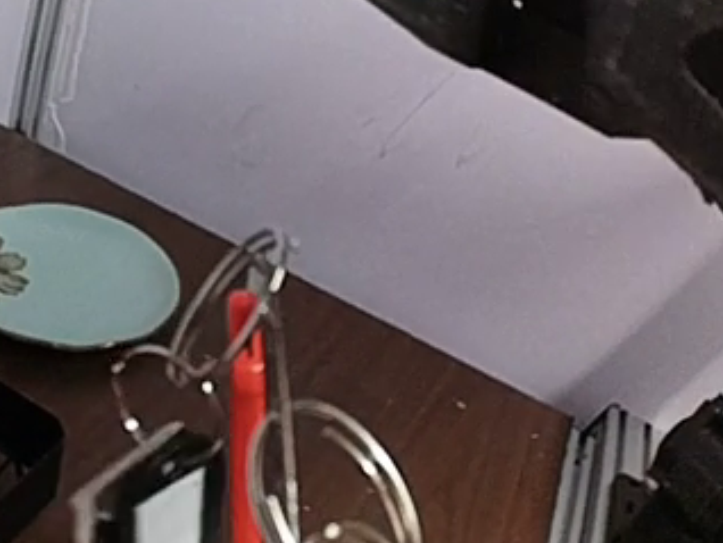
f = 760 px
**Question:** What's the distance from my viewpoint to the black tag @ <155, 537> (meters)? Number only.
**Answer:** 0.111

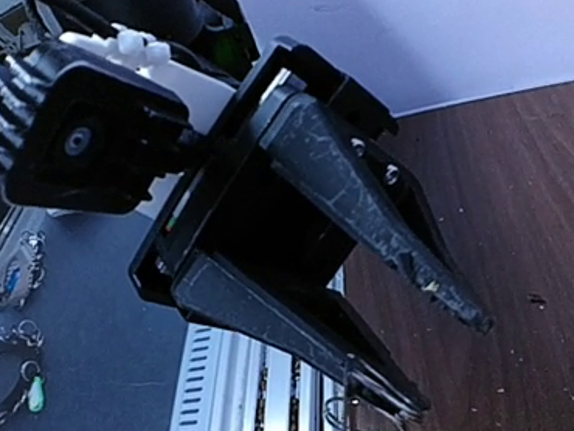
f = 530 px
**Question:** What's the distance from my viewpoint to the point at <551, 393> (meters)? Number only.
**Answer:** 0.331

